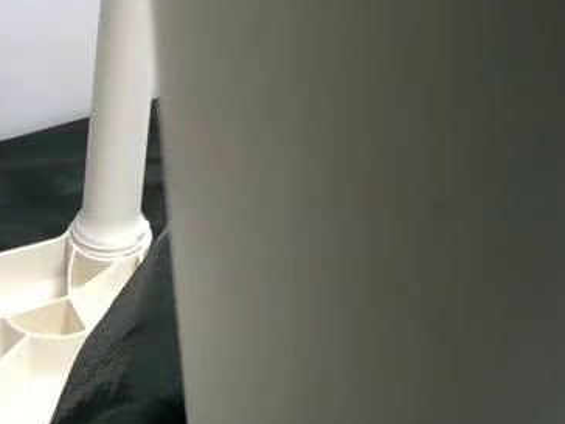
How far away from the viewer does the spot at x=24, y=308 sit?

The camera is 35.8 cm from the spot at x=24, y=308.

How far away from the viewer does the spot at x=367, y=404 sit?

The camera is 5.4 cm from the spot at x=367, y=404.

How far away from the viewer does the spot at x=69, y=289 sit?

The camera is 38.1 cm from the spot at x=69, y=289.

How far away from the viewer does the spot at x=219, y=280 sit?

The camera is 6.5 cm from the spot at x=219, y=280.

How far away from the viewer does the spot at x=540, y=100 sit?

The camera is 4.6 cm from the spot at x=540, y=100.

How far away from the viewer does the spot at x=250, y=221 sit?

The camera is 6.4 cm from the spot at x=250, y=221.

